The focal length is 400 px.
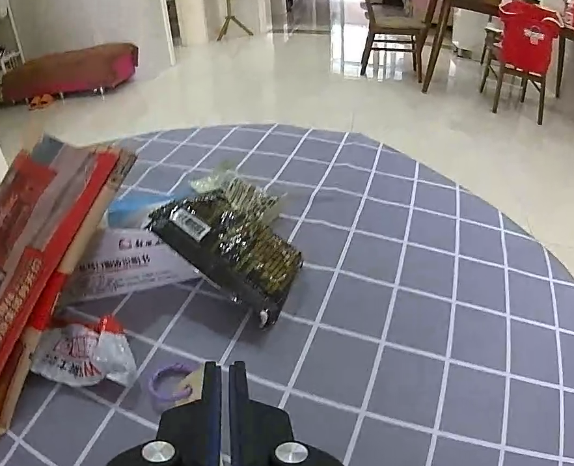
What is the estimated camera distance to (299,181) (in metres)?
0.29

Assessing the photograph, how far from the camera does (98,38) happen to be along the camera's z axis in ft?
8.53

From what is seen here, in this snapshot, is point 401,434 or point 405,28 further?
point 405,28

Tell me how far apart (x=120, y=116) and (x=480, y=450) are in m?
2.52

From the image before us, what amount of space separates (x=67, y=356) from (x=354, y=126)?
79.15 inches

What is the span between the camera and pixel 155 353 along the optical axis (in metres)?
0.17

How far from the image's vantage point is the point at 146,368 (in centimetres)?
16.6

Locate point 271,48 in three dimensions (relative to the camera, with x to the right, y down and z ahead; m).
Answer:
(-0.095, -1.693, 3.411)

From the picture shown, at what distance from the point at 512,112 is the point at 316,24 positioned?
2.54m

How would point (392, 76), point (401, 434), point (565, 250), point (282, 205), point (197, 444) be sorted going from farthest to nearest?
point (392, 76)
point (565, 250)
point (282, 205)
point (401, 434)
point (197, 444)

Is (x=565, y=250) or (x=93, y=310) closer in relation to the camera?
(x=93, y=310)

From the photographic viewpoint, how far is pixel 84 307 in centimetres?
19.3

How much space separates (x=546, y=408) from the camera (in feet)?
0.49

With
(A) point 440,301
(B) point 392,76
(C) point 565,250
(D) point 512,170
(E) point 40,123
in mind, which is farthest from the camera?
(B) point 392,76

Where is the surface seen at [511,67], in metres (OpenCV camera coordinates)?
(1.498, -1.098, 2.170)

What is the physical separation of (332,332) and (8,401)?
0.16 m

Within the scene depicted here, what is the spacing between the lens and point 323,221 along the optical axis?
25.2cm

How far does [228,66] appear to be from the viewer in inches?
117.46

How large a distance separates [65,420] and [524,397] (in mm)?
212

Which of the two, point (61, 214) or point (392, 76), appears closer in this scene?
point (61, 214)

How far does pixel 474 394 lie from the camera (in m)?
0.16

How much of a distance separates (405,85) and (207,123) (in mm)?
1417

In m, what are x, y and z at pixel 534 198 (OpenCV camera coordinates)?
(1.119, -0.180, 1.550)
